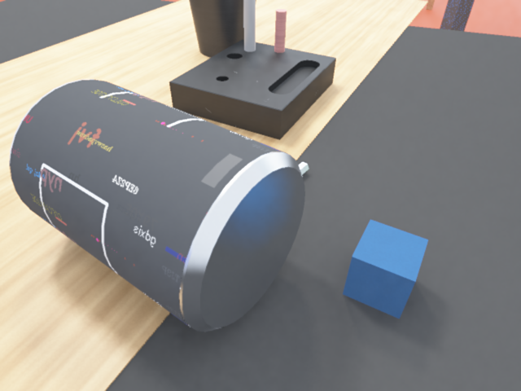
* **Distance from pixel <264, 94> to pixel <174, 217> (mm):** 181
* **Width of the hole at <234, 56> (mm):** 14
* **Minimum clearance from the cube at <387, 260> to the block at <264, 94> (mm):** 114
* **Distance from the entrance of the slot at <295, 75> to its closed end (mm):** 6
